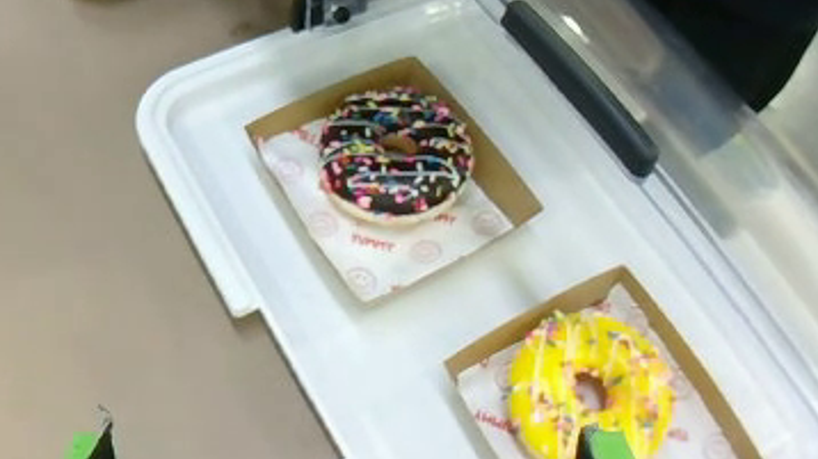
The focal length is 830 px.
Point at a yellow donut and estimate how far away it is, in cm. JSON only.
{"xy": [590, 352], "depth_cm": 42.8}
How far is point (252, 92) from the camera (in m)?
0.54
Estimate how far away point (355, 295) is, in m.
0.46
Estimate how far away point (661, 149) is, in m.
0.31
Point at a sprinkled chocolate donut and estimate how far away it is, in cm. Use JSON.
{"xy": [398, 163], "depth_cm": 48.6}
